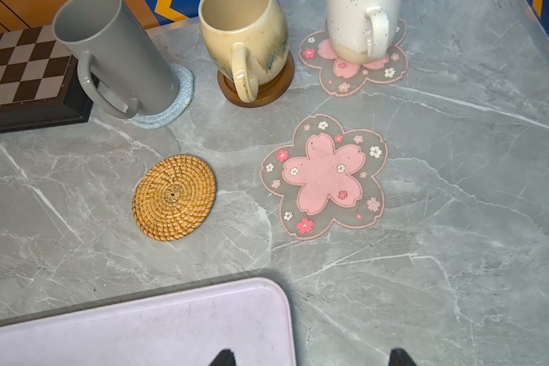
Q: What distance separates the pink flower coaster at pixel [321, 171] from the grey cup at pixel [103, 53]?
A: It comes to 10.5 inches.
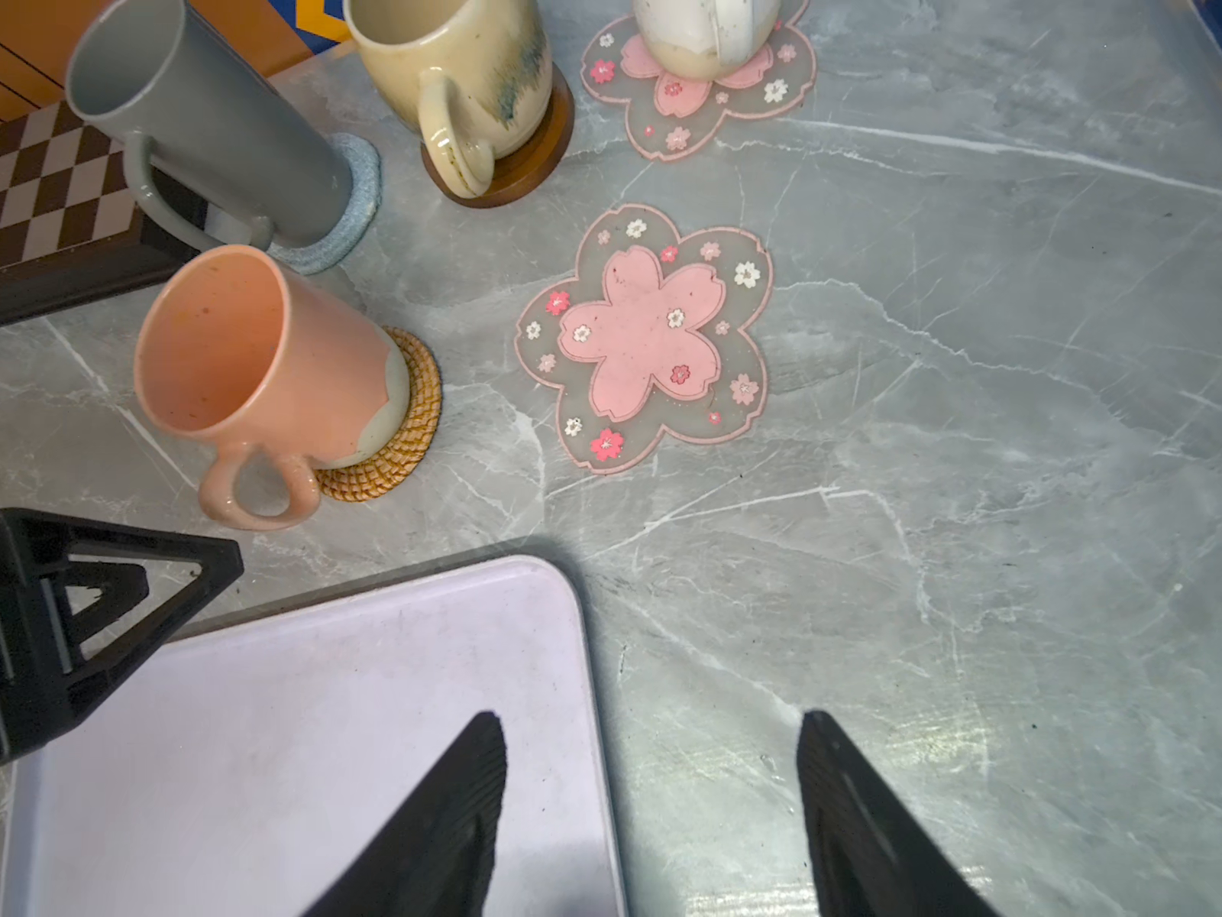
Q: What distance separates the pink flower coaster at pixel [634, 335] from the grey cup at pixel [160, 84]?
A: It comes to 10.5 inches.
